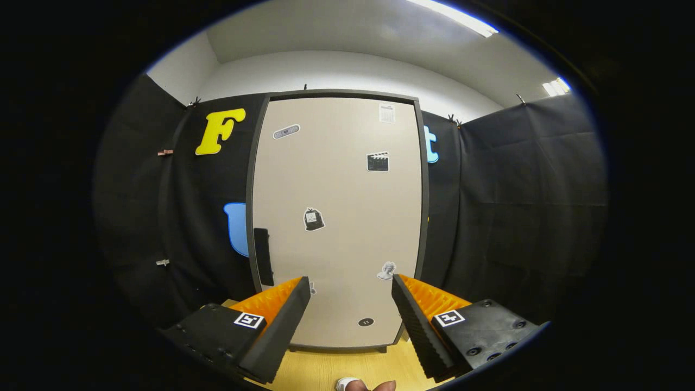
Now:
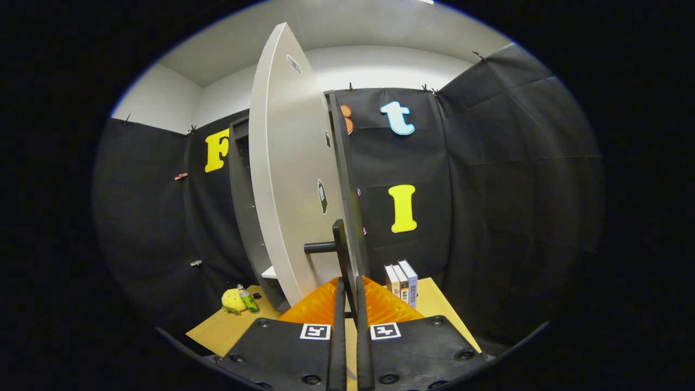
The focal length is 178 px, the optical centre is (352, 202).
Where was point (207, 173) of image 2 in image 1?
[196, 156]
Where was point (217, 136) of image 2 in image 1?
[221, 115]
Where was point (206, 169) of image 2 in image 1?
[197, 151]
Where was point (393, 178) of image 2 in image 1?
hidden
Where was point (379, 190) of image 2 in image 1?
hidden
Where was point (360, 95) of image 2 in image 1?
hidden
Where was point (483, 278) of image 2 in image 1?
hidden
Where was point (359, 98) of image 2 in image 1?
hidden
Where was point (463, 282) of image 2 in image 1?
hidden
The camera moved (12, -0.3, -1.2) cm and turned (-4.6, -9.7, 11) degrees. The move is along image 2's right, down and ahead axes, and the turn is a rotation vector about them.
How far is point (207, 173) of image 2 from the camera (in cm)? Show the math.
Same point in image 1: (196, 156)
Lens distortion: too large to triangulate
Estimated depth ~ 82.5 cm
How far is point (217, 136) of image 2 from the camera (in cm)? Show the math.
Same point in image 1: (221, 115)
Lens distortion: too large to triangulate
Estimated depth ~ 81.7 cm
